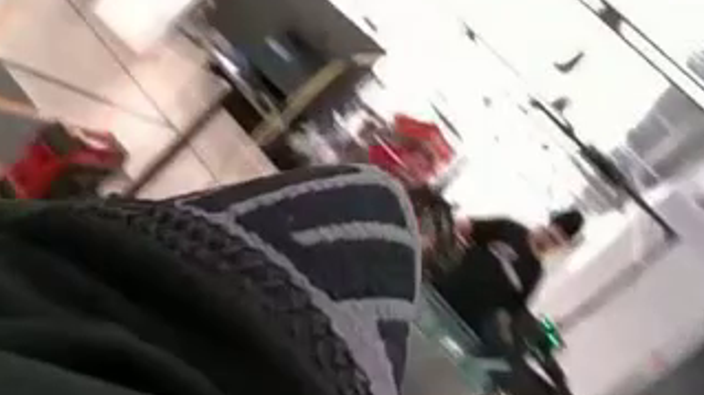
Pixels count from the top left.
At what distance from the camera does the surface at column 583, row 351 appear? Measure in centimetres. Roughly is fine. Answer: 423 centimetres
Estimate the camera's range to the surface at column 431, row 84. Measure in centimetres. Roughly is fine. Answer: 425 centimetres
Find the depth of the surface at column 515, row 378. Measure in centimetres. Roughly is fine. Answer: 364 centimetres
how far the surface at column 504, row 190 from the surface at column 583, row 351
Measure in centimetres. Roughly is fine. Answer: 102 centimetres
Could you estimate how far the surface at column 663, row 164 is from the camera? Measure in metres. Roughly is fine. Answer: 4.07 metres
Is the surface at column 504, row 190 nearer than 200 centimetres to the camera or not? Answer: no
